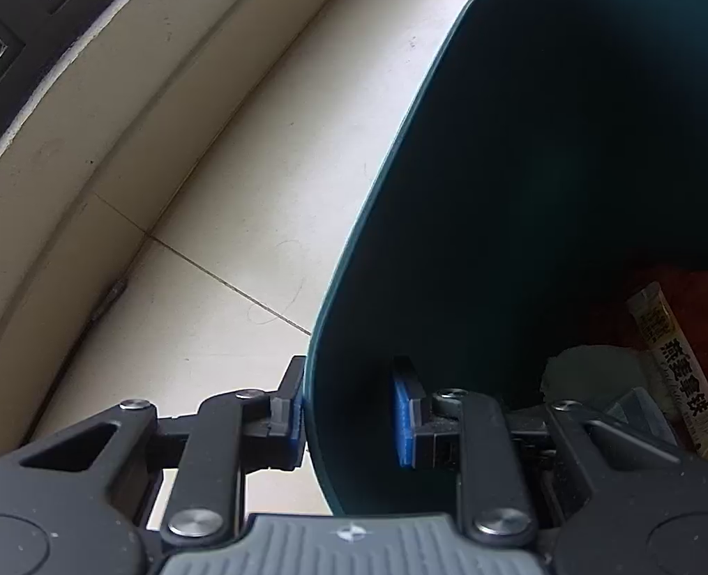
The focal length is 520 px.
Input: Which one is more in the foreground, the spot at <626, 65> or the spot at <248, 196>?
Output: spot at <626, 65>
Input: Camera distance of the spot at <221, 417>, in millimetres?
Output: 95
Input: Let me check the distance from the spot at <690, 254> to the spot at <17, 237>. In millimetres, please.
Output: 596
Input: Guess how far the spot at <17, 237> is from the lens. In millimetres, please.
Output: 462
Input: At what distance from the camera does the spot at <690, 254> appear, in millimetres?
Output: 283
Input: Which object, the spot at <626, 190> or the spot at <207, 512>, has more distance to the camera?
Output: spot at <626, 190>
